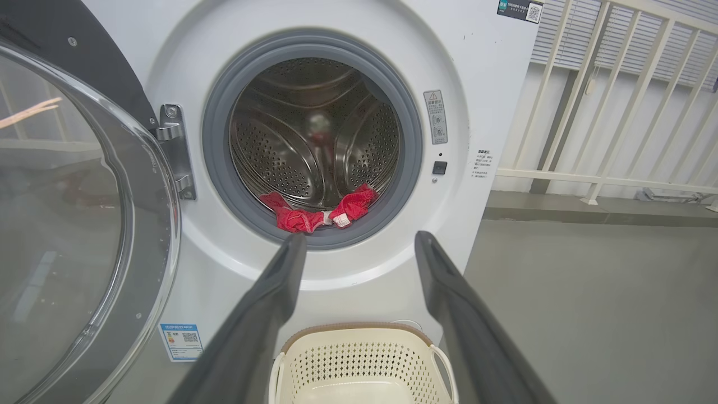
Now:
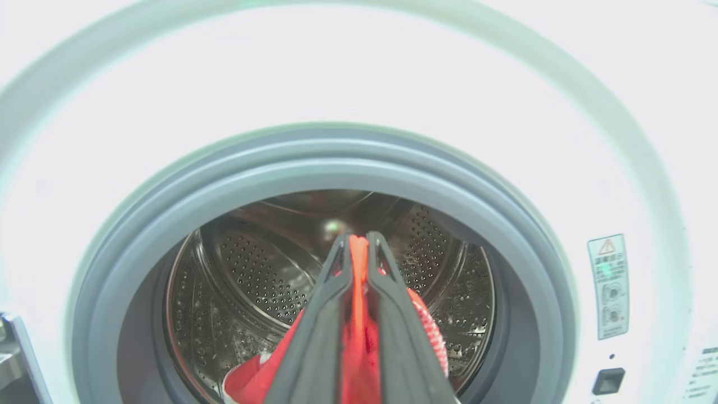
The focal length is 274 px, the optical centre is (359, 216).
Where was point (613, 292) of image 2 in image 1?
[438, 119]
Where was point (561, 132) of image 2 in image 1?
[407, 42]
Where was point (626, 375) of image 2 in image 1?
[447, 165]
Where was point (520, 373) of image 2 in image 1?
[401, 163]
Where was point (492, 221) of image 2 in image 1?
[380, 79]
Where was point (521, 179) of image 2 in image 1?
[392, 62]
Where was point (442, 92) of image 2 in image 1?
[359, 23]
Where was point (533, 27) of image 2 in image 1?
out of view
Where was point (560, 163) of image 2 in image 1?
[408, 56]
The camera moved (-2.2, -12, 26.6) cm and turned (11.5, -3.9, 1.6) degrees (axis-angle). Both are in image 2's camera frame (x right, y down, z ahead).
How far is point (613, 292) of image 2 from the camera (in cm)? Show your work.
Same point in image 1: (438, 119)
Lens distortion: too large to triangulate
Depth by eye ≈ 17.8 cm
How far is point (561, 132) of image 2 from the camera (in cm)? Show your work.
Same point in image 1: (407, 42)
Lens distortion: small
Without the rotation = (407, 42) rotated by (-11.5, 3.9, -1.6) degrees = (417, 108)
Shift in x = 417 − 561 = -144 px
Pixels from centre = 417 − 359 = 58 px
Depth = (focal length × move right − pixels from centre × move ahead) / shift = (274 × (-2.2) − 58 × 26.6) / (-144) = (-602.8 − 1542.8) / (-144) = -2145.6 / (-144) = 14.9 cm
